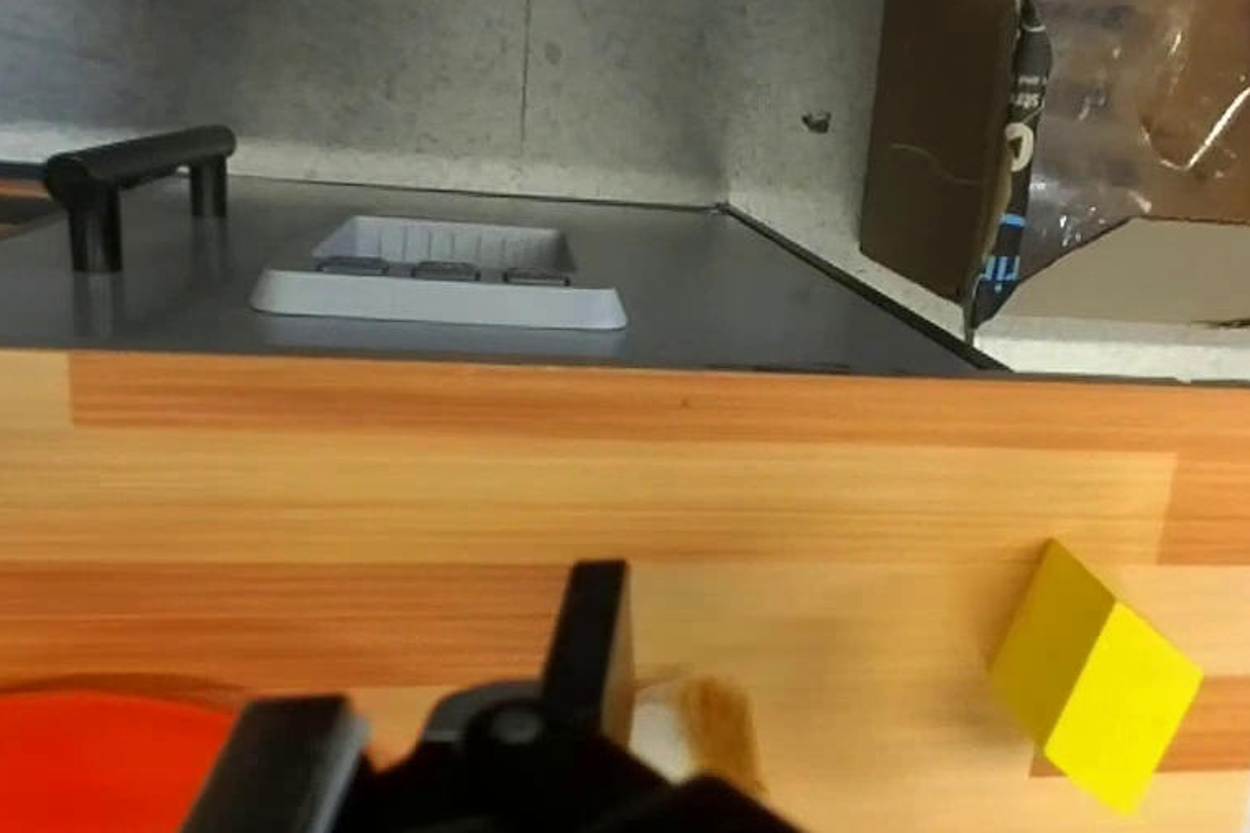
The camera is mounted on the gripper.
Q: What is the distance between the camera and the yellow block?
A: approx. 25.0 centimetres
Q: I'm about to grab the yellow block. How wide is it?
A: approx. 3.7 centimetres
